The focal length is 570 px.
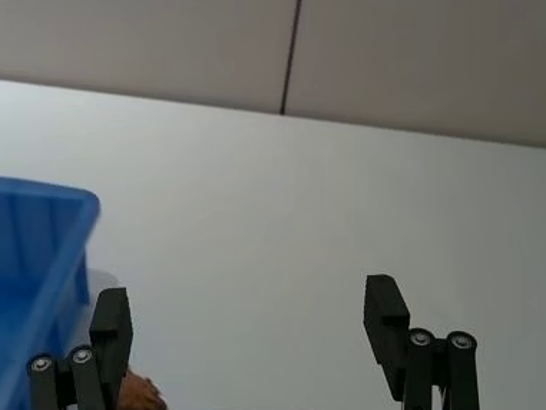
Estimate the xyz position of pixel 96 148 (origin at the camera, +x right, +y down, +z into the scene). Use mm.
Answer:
(-156, -50, 487)

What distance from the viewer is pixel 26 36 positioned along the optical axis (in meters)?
0.538

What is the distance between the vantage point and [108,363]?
0.502ft

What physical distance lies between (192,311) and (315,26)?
0.973ft

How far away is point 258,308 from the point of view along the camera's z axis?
375 millimetres

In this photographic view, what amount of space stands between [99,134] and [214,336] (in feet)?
0.792

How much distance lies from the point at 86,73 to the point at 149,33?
0.276 ft

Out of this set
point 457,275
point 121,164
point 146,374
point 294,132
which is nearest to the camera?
point 146,374

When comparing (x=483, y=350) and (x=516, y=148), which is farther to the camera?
(x=516, y=148)

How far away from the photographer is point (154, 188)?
45.6cm

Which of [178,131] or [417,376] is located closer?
[417,376]

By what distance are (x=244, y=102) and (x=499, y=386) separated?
0.346m

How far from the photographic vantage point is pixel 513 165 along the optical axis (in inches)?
21.54

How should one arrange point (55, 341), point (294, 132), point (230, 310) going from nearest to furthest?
point (55, 341), point (230, 310), point (294, 132)

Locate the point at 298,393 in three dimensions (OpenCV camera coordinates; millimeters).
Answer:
(14, 106, 331)

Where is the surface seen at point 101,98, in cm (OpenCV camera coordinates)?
(-17.5, -10.8, 55.6)

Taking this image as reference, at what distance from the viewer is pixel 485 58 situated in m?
0.529

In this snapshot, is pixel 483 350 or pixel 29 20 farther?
pixel 29 20

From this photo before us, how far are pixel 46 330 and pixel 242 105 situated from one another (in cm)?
36.4

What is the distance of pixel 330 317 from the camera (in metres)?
0.379

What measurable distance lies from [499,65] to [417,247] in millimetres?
211

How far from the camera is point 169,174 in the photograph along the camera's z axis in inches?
18.58

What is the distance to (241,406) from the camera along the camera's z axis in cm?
32.0
